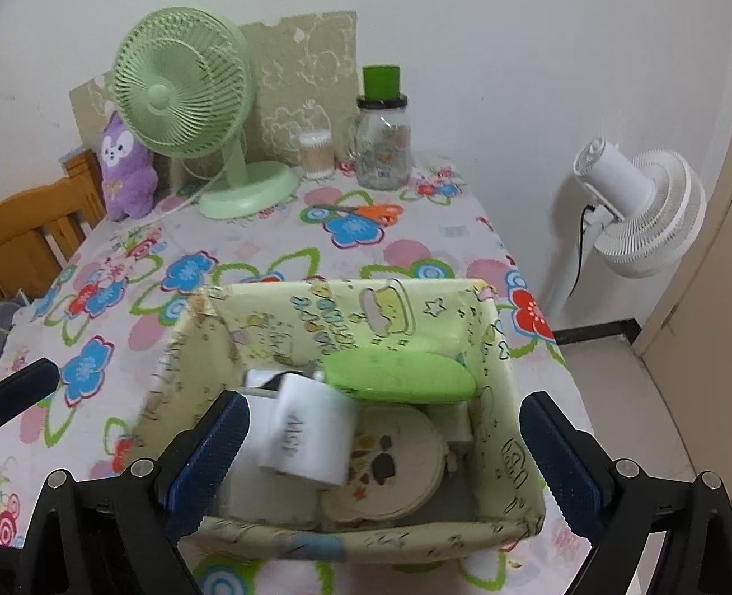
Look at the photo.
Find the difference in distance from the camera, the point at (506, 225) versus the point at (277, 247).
Estimated 12.6 inches.

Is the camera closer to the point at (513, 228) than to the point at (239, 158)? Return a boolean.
False

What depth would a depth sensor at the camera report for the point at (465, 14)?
Close to 16.5 inches.

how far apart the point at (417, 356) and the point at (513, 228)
approx 25.1 inches

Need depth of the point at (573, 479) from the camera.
Roughly 2.6 inches from the viewpoint.

